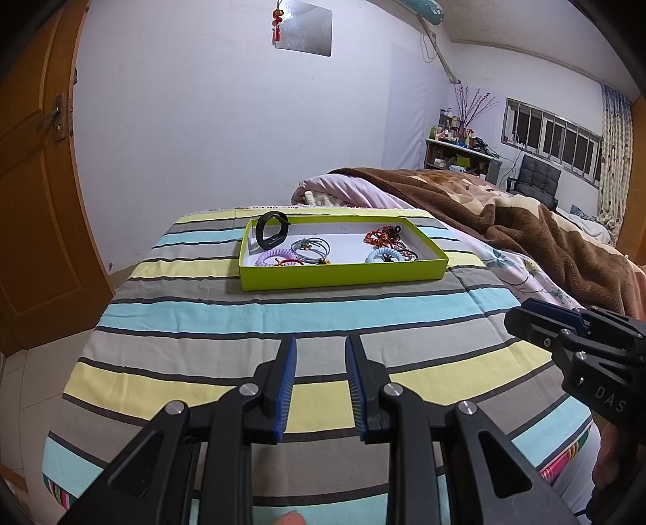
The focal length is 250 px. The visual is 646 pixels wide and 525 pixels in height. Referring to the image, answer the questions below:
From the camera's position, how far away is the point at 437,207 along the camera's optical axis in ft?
2.330

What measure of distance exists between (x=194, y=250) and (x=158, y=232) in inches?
40.13

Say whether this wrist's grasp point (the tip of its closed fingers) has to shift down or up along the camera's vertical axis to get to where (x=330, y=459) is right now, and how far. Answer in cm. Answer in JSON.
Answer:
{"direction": "down", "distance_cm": 9.3}

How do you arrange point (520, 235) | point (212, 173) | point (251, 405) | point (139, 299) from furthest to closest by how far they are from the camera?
1. point (212, 173)
2. point (520, 235)
3. point (139, 299)
4. point (251, 405)

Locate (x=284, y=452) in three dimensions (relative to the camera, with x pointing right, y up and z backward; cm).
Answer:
(-2.5, -12.5, -14.4)

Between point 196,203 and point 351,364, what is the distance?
1345 mm

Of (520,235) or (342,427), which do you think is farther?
(520,235)

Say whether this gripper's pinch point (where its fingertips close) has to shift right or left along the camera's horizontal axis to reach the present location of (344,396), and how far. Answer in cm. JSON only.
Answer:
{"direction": "right", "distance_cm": 2.1}

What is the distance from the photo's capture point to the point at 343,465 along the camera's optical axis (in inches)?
5.40

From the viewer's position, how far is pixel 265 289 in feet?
0.957

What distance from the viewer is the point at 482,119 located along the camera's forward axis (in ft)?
5.880

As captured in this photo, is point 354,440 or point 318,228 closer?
point 354,440

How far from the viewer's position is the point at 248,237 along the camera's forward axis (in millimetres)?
366

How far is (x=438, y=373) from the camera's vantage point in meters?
0.203

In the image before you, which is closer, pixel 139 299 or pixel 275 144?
pixel 139 299

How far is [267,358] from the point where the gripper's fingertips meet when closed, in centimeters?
10.4

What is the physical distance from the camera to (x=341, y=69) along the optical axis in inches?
47.51

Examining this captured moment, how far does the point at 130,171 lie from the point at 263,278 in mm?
1153

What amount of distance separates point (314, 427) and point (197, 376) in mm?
111

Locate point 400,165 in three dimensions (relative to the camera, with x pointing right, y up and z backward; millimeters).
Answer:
(746, 1025, -2029)

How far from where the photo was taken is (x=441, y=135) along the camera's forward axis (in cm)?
201.5

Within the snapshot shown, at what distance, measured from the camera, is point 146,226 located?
3.466 ft

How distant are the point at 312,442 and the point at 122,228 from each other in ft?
4.447

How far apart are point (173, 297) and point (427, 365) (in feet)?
0.969

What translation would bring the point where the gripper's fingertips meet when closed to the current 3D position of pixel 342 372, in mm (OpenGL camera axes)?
(21, -49, -76)

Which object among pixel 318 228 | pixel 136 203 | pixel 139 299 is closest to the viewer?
pixel 139 299

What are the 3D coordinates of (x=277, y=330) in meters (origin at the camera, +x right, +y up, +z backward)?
(-0.042, -0.053, -0.244)
